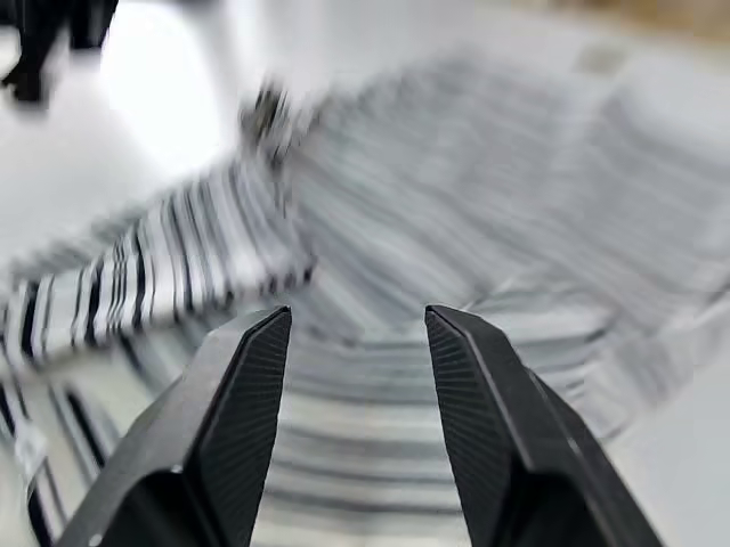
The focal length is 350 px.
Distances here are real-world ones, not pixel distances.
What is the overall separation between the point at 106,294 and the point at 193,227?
0.198 ft

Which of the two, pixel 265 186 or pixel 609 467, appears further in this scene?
pixel 265 186

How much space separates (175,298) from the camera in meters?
0.184

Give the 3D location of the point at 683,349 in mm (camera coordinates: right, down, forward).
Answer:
(147, 25, 158)

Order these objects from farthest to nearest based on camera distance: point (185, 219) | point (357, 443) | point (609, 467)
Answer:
1. point (185, 219)
2. point (357, 443)
3. point (609, 467)

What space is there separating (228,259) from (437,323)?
5.95 inches

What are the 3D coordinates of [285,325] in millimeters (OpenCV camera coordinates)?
(-21, 8, 96)

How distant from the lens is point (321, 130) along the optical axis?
0.285 metres

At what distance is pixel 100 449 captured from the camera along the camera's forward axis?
0.460ft

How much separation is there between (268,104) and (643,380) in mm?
331

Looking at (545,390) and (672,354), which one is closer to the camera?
(545,390)

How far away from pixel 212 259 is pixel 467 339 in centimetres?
17.0

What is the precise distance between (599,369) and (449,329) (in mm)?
115

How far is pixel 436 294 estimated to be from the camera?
0.187m

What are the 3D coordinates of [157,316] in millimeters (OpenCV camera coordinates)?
(-105, 11, 178)

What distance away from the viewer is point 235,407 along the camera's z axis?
6.2 cm

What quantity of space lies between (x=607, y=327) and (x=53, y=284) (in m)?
0.291

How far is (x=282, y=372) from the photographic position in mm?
89

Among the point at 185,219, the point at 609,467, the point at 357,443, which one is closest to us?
the point at 609,467

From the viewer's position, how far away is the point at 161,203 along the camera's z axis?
0.752 feet

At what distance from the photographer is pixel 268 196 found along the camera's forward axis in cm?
23.5

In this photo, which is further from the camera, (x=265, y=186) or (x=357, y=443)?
(x=265, y=186)

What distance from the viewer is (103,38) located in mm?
165
